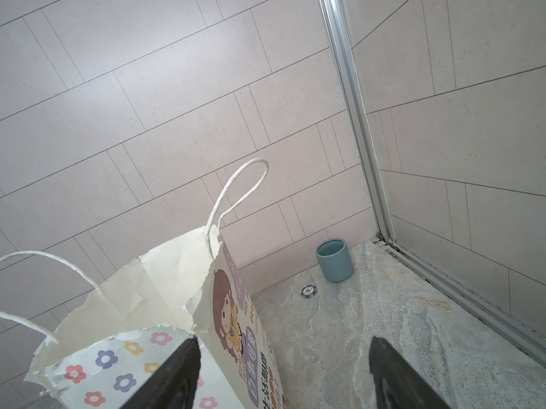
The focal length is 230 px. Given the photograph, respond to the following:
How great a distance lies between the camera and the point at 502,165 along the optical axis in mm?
293

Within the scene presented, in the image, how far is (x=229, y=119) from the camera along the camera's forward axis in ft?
1.829

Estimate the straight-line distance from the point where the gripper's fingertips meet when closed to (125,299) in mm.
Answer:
304

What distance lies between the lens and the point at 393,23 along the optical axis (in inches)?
15.14

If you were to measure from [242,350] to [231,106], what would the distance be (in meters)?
0.479

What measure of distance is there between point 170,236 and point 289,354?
39.6 centimetres

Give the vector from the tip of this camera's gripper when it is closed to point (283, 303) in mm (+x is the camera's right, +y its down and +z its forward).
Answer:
(22, 168, 449)

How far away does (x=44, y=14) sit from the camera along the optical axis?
1.621ft

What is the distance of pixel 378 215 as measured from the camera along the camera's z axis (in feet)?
2.074

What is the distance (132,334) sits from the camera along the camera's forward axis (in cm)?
16.1

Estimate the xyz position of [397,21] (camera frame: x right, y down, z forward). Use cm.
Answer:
(19.9, -27.2, 37.8)

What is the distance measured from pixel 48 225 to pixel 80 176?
136mm

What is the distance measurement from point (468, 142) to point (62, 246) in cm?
84.7

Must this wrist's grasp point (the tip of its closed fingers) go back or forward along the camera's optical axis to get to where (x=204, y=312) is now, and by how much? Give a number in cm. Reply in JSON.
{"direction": "forward", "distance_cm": 8.9}

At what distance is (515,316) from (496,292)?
0.126 ft

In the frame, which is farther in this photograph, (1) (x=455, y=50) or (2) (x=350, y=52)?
(2) (x=350, y=52)

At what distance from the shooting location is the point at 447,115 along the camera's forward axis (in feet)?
1.137

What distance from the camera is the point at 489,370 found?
266 millimetres

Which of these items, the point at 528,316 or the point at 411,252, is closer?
the point at 528,316

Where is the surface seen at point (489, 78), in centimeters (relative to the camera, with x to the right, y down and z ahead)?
(26.2, -14.2, 27.7)

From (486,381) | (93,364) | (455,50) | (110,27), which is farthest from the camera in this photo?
(110,27)

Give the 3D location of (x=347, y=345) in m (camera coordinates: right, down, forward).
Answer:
(0.129, 0.228, 0.376)

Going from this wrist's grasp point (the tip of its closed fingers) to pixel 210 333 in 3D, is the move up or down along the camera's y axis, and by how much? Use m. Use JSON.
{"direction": "down", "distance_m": 0.042}

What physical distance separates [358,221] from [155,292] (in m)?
0.524

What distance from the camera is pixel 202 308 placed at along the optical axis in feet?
0.576

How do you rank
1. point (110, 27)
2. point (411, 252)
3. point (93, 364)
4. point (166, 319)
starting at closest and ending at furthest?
point (93, 364) < point (166, 319) < point (110, 27) < point (411, 252)

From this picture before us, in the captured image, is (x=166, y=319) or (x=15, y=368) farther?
(x=15, y=368)
